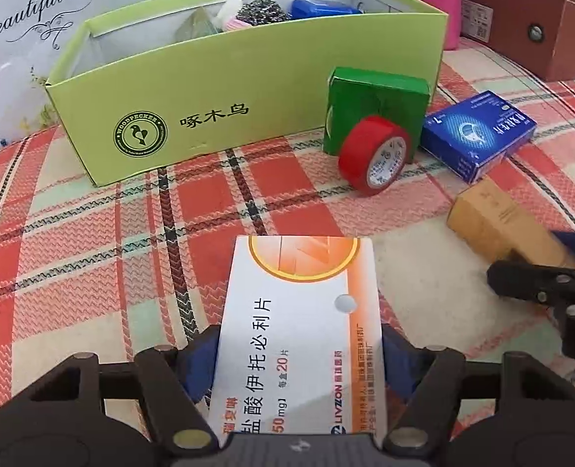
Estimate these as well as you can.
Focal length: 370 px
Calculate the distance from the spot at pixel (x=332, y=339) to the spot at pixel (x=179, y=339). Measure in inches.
Approximately 3 in
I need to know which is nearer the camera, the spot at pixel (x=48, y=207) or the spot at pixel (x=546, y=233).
The spot at pixel (x=546, y=233)
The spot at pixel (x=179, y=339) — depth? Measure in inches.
Approximately 6 in
